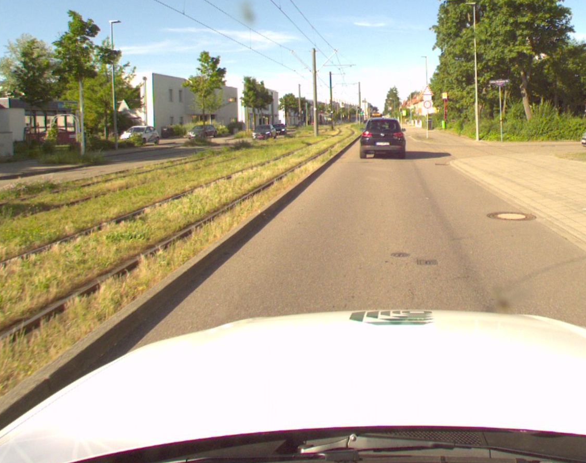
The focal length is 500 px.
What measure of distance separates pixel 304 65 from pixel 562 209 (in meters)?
34.2

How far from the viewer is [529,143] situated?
88.0 feet

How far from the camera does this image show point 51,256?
6696 mm

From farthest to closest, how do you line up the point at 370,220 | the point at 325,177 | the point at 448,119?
1. the point at 448,119
2. the point at 325,177
3. the point at 370,220

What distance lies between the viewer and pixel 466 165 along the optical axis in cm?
1578

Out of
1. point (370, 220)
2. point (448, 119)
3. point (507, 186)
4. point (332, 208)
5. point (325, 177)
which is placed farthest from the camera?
point (448, 119)

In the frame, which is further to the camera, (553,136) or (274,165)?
(553,136)

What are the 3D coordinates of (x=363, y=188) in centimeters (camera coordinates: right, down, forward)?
(168, -96, 1154)

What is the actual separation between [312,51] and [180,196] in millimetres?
31089

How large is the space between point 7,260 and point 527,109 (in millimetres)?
29252

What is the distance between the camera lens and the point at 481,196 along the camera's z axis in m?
9.80

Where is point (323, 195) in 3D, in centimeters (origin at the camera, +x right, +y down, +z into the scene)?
(68, -72, 1051)

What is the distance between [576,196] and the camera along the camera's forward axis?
8.60 m

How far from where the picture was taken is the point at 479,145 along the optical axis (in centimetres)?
2717

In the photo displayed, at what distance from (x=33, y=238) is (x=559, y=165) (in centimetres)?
1196

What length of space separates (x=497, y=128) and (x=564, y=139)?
4.18 m

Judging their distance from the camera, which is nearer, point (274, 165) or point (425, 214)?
point (425, 214)

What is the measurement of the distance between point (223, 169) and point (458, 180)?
7502 millimetres

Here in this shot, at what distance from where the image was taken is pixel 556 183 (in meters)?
10.1

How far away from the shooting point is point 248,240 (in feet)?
22.8

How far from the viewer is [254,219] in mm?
7796

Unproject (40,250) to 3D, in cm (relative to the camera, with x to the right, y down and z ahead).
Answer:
(-299, 14, 704)

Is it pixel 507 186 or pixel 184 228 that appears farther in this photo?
pixel 507 186
